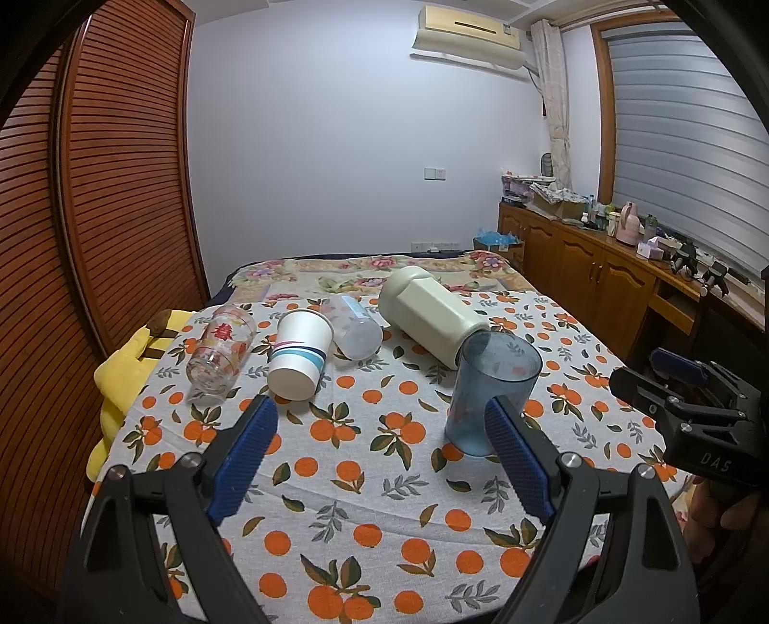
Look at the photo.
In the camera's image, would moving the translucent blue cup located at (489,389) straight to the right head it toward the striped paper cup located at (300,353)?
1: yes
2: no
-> 2
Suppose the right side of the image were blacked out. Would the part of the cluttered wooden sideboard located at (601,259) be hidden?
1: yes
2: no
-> 1
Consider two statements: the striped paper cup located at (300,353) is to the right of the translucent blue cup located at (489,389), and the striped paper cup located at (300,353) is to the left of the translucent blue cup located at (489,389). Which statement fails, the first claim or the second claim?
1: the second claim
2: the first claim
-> 2
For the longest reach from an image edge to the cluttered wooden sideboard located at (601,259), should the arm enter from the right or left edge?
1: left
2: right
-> 1
